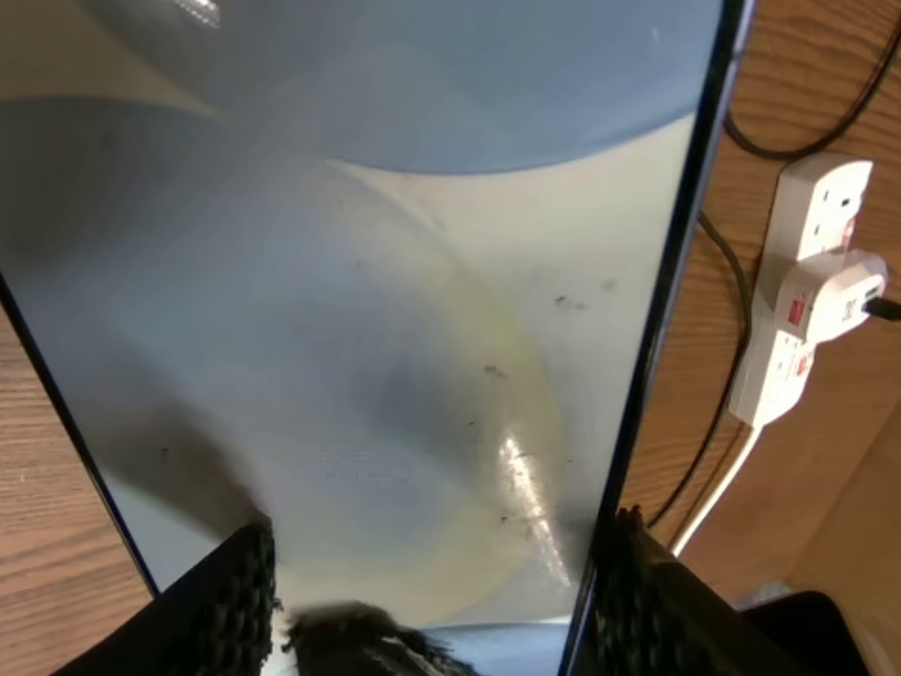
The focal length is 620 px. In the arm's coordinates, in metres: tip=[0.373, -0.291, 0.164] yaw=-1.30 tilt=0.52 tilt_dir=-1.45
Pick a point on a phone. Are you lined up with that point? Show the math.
Phone: at (326, 207)
Spot straight below the gripper: (411, 557)
Gap right in the picture ≈ -0.008 m
Gap up in the picture ≈ 0.056 m
Picture right, in the arm's axes = (cos(yaw), sin(yaw)) = (cos(-1.30), sin(-1.30)) = (0.267, -0.964)
Picture up, in the arm's axes = (-sin(yaw), cos(yaw)) = (0.964, 0.267)
Move = gap right × picture right + gap up × picture up = -0.008 × (0.267, -0.964) + 0.056 × (0.964, 0.267) = (0.052, 0.023) m
Target = tip + move = (0.373, -0.291) + (0.052, 0.023) = (0.425, -0.268) m
Distance to move = √(0.052² + 0.023²) = 0.057 m
Lined up (within 0.02 m)? 0.057 ≥ 0.02, so no
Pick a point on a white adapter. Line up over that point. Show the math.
White adapter: at (822, 180)
Spot straight below the gripper: (411, 557)
Gap right in the picture ≈ 0.358 m
Gap up in the picture ≈ -0.024 m (measured in the arm's xy plane; from this camera angle, the point appears above the landing spot)
Picture right, in the arm's axes = (cos(yaw), sin(yaw)) = (cos(-1.30), sin(-1.30)) = (0.267, -0.964)
Picture up, in the arm's axes = (-sin(yaw), cos(yaw)) = (0.964, 0.267)
Move = gap right × picture right + gap up × picture up = 0.358 × (0.267, -0.964) + (-0.024) × (0.964, 0.267) = (0.072, -0.352) m
Target = tip + move = (0.373, -0.291) + (0.072, -0.352) = (0.445, -0.643) m
Distance to move = √(0.072² + (-0.352)²) = 0.359 m
Lined up before the move (within 0.02 m)? 0.359 ≥ 0.02, so no
